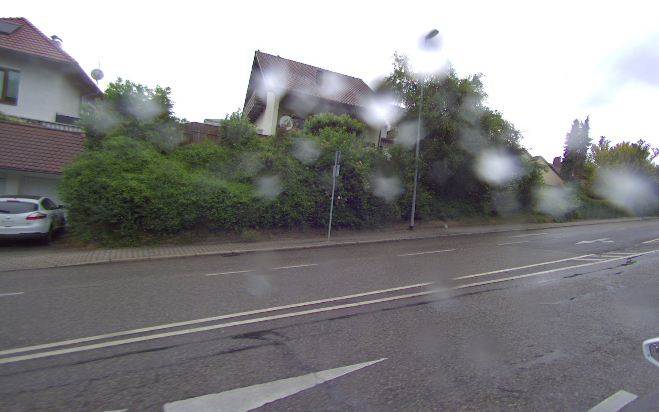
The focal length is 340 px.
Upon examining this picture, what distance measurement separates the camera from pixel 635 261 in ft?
32.9

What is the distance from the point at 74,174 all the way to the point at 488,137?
67.0 ft

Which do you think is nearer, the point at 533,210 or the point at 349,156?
the point at 349,156

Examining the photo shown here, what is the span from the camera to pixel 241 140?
1553cm

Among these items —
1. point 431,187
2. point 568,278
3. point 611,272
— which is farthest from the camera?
point 431,187

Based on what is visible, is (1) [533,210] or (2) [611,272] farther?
(1) [533,210]

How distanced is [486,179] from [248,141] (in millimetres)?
16389

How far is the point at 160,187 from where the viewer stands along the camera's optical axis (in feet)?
38.0

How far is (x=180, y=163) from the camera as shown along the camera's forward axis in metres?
13.4

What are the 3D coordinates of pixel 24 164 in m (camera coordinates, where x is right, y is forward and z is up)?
(-11.89, 13.08, 1.65)

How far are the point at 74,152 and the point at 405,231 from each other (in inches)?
555

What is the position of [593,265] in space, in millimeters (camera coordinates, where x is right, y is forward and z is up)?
(7041, 9101, -1486)

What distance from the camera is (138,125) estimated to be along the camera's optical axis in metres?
13.1

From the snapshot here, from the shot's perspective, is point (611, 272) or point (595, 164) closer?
point (611, 272)

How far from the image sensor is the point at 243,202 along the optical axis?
13239mm

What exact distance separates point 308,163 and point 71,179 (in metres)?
9.10

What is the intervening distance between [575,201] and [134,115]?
39.4 m

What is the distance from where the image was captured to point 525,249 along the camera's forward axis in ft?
39.3

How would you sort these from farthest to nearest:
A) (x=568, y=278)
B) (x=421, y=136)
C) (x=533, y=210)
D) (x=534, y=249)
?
(x=533, y=210) → (x=421, y=136) → (x=534, y=249) → (x=568, y=278)

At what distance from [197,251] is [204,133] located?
786cm

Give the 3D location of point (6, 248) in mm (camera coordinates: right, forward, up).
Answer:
(-9397, 9746, -1116)

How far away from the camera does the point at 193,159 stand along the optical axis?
47.2ft

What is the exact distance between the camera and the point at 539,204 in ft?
101
